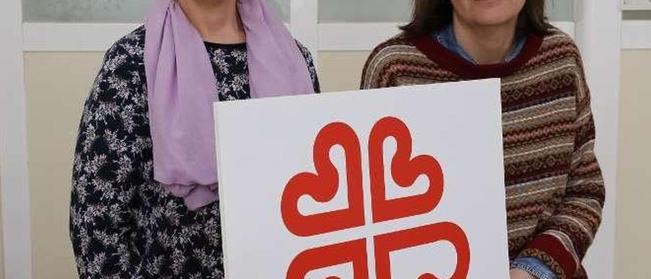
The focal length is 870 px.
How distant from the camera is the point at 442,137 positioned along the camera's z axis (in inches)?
47.0

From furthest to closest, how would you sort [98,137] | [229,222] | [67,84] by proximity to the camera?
[67,84]
[98,137]
[229,222]

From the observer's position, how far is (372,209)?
114 cm

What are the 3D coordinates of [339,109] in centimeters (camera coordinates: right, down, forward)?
(2, -4, 112)

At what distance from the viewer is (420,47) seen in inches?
57.4

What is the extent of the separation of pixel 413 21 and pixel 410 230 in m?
0.48

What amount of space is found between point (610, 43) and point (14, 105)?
5.79ft

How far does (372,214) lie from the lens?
3.74 feet

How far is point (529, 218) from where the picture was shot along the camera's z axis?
1.43 m

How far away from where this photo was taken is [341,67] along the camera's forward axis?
2.54 meters

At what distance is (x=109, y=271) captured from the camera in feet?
4.25

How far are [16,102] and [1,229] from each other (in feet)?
1.22

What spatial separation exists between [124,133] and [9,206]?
1.35 meters

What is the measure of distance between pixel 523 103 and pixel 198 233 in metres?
0.57

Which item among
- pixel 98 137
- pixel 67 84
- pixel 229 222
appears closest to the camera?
pixel 229 222

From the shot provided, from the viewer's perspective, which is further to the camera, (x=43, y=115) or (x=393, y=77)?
(x=43, y=115)

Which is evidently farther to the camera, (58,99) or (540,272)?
(58,99)

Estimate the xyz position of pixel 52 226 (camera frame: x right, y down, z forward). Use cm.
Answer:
(-79, 25, 251)

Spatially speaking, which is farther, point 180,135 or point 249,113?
point 180,135

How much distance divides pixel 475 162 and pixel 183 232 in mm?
469

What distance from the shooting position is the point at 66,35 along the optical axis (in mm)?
2440

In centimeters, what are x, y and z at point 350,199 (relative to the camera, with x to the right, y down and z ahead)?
(3, 8, 113)

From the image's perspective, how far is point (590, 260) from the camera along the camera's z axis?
8.83 feet
